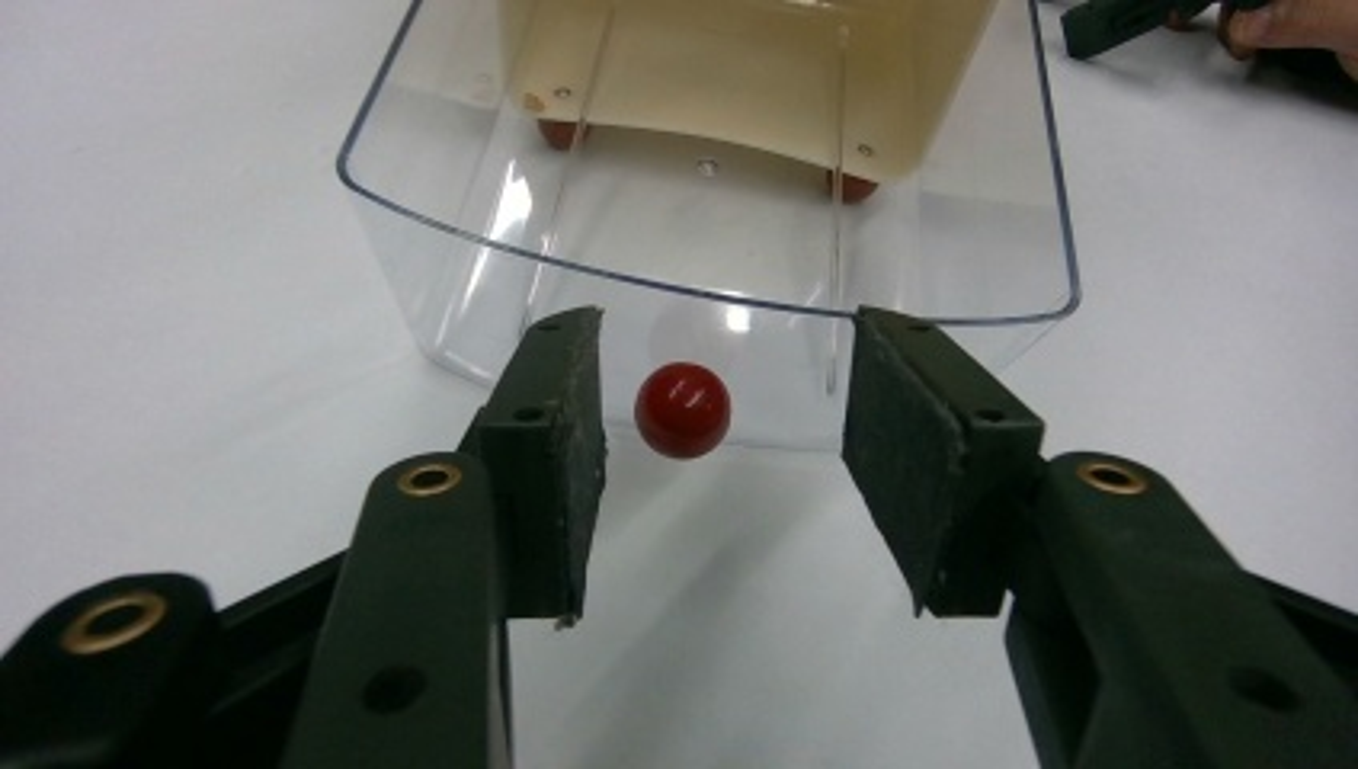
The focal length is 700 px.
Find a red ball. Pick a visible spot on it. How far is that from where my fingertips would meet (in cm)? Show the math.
Where the fingertips would meet: pixel (710, 354), depth ≈ 10.8 cm
Red ball: pixel (680, 411), depth ≈ 12.0 cm
Forward = object depth − fingertip depth = 12.0 − 10.8 = 1.2 cm
Right of the fingertips ≈ -0.5 cm
Down from the fingertips ≈ 0.9 cm
Straight-line distance = √(forward² + right² + down²) = √(1.2² + (-0.5)² + 0.9²) = 1.6 cm
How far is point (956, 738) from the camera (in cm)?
12.8
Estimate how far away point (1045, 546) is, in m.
0.071
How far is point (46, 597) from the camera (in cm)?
12.1
